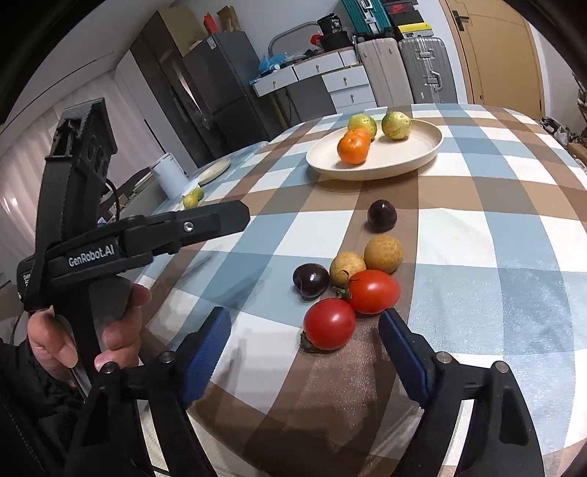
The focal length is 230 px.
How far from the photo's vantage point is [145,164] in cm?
257.2

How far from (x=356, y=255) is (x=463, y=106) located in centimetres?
53.7

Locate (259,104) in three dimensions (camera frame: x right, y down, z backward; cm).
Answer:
(-42.6, -142.6, -177.8)

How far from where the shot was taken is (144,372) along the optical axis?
2.34 inches

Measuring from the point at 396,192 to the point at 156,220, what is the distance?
0.217m

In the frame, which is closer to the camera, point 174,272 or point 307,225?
point 307,225

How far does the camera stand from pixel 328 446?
0.090m

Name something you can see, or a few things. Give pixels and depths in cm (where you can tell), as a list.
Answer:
- white cylinder (171, 176): 95.6 cm
- cream plate (415, 156)

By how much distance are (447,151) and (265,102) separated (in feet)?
7.111

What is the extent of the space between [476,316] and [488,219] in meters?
0.096

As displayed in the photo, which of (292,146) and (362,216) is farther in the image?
(292,146)

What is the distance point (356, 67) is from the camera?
4.013 feet

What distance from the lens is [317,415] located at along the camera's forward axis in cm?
10.6

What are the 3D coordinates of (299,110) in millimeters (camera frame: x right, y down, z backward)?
(-42, -1560, -2099)

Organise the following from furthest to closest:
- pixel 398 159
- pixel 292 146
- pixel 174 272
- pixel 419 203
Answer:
pixel 292 146 → pixel 174 272 → pixel 398 159 → pixel 419 203

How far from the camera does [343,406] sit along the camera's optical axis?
4.13 inches

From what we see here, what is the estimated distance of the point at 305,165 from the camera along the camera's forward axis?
352 millimetres

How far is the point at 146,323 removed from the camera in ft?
0.745
